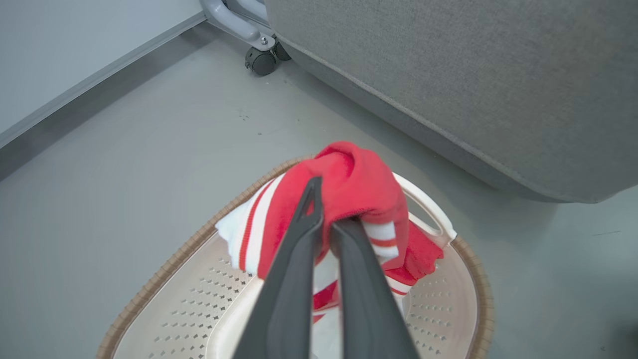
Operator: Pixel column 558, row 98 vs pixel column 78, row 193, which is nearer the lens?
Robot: pixel column 558, row 98
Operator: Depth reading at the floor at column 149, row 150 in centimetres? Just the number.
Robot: 45.5
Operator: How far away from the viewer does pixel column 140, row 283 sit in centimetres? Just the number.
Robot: 34.5
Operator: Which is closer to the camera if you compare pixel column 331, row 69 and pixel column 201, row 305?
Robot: pixel column 201, row 305
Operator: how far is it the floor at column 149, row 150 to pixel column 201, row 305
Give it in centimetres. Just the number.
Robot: 33.4
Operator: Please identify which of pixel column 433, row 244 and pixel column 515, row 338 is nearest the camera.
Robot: pixel column 433, row 244
